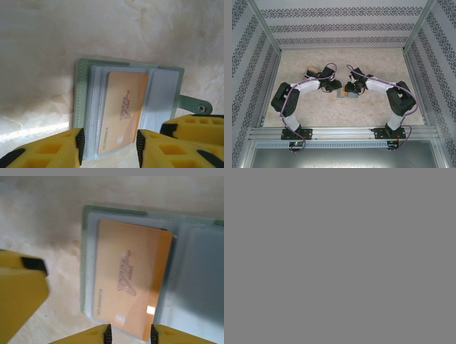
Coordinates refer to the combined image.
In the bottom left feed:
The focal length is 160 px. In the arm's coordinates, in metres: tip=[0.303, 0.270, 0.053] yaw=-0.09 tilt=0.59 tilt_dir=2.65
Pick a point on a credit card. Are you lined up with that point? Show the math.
Credit card: pixel (128, 277)
Where the gripper would land: (152, 311)
Offset right in the picture: about -0.019 m
Offset up in the picture: about 0.023 m
Picture right, in the arm's axes = (cos(yaw), sin(yaw)) = (cos(-0.09), sin(-0.09)) = (0.996, -0.090)
Picture up, in the arm's axes = (-sin(yaw), cos(yaw)) = (0.090, 0.996)
Move = offset right * picture right + offset up * picture up = -0.019 * (0.996, -0.090) + 0.023 * (0.090, 0.996) = (-0.017, 0.025) m
Target = tip + move = (0.303, 0.270) + (-0.017, 0.025) = (0.286, 0.295) m
Distance to move = sqrt((-0.017)^2 + 0.025^2) = 0.030 m
Lined up (within 0.02 m)? 0.030 >= 0.02, so no
